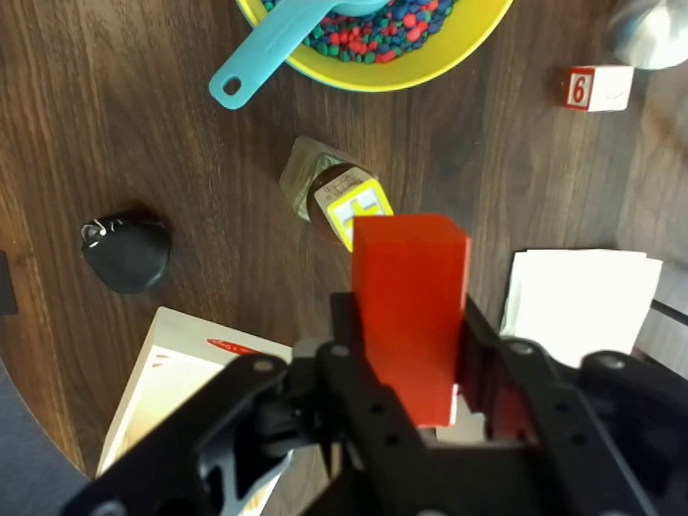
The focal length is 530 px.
Query: Can you tell how far point column 522, row 233 is from the camera, in inches?
Result: 18.1
Query: How far back from the lens is point column 185, row 488, in inches?
Result: 3.3
Query: What is the depth value of point column 382, row 100, in inches?
Result: 15.3
Query: So how far away from us is point column 340, row 380 in this picture, in inches?
Result: 4.4
